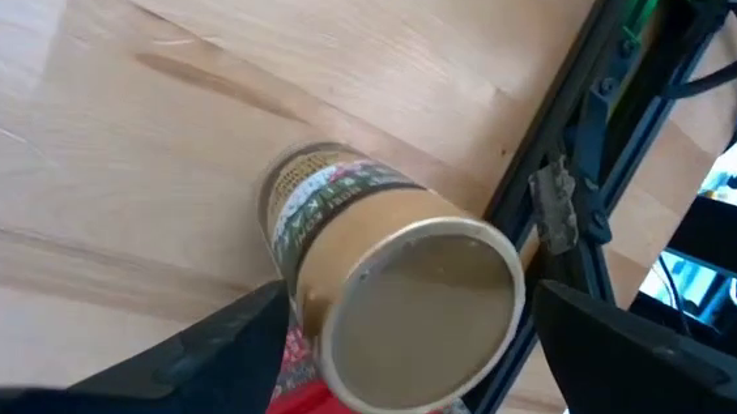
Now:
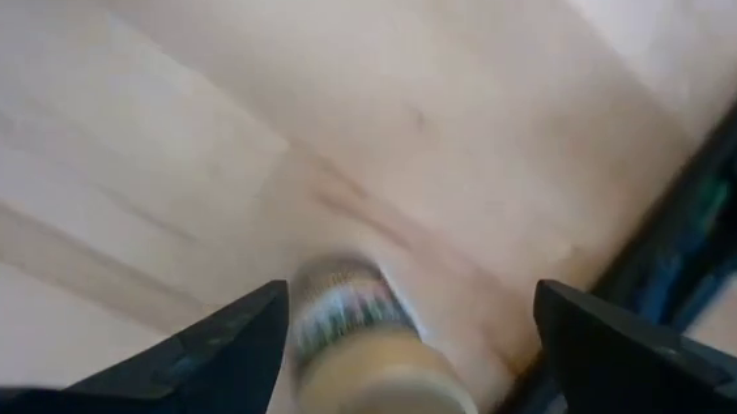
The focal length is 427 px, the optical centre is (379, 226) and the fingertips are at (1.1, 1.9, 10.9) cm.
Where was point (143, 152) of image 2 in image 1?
out of view
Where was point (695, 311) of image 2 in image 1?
[637, 148]
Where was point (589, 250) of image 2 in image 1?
[513, 89]
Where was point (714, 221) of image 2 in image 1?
[651, 31]
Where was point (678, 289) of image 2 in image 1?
[619, 120]
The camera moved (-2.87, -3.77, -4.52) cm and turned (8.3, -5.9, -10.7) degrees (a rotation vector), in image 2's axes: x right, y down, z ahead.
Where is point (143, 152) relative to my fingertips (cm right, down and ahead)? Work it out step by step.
In image 1: out of view, so can't triangulate
Depth by eye ~ 18.9 cm
Right of the camera ~ -10.6 cm
Down from the camera ~ -3.3 cm
Offset = (right, down, depth) - fingertips = (-10.6, -3.3, 18.9) - (1.1, 1.9, 10.9) = (-11.7, -5.2, 8.0) cm
Is that point where the fingertips would close? no
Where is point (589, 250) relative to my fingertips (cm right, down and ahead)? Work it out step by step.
In image 1: (513, 89)
Lens distortion: small
Without the rotation = (513, 89) rotated by (-8.3, 5.9, 10.7) degrees = (576, 181)
Disparity in y = 181 - 250 = -69 px
Pixels from centre = 181 - 226 = -45 px
Depth = (focal length * move down - pixels from centre * move ahead) / disparity = (427 * (-3.77) - (-45) * (-4.52)) / (-69) = (-1609.79 - 203.4) / (-69) = -1813.19 / (-69) = 26.3 cm
Right of the camera = (x - centre x) * depth / focal length = (589 - 379) * 26.3 / 427 = 12.9 cm
Down from the camera = (y - centre y) * depth / focal length = (250 - 226) * 26.3 / 427 = 1.5 cm
Offset = (right, down, depth) - fingertips = (12.9, 1.5, 26.3) - (1.1, 1.9, 10.9) = (11.8, -0.4, 15.4) cm
Is that point where the fingertips would close? no
